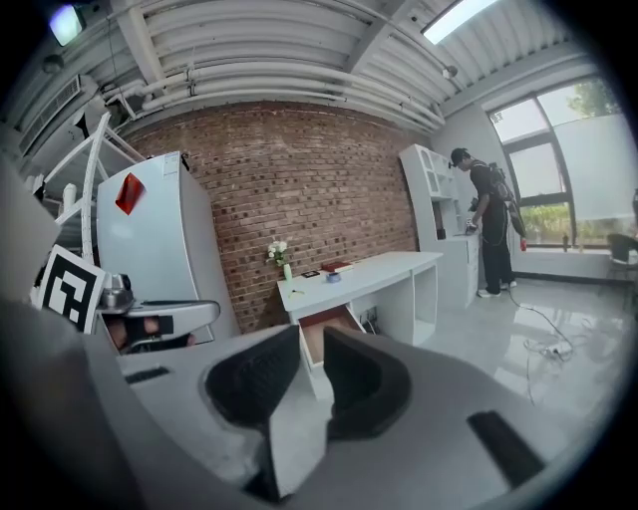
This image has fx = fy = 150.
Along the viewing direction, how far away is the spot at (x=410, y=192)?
Roughly 157.3 cm
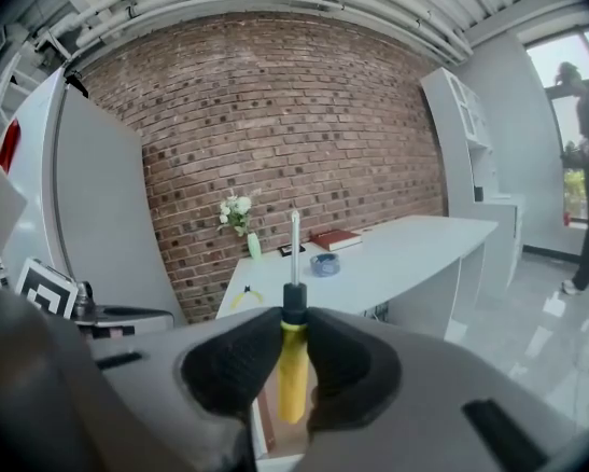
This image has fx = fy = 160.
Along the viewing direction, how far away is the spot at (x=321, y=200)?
Roughly 87.1 cm
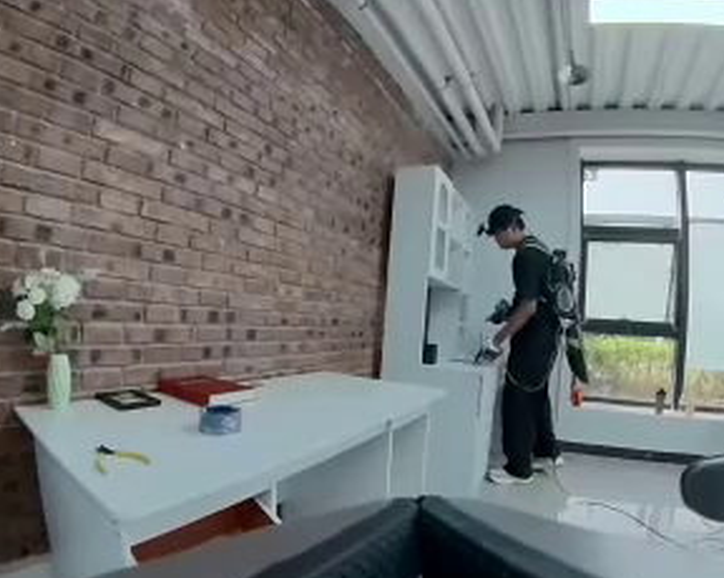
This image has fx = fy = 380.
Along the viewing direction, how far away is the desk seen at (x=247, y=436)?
Roughly 74.1 cm
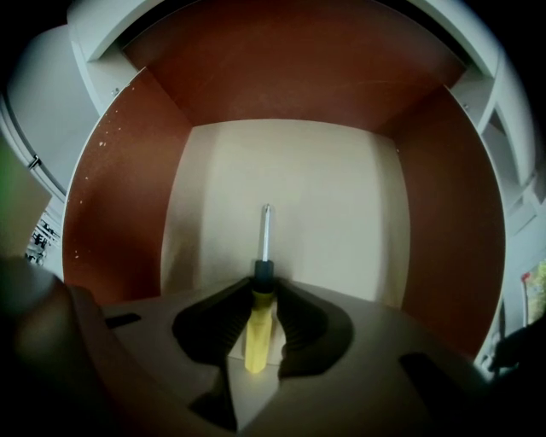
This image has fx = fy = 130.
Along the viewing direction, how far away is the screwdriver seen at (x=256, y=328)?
Roughly 9.9 cm
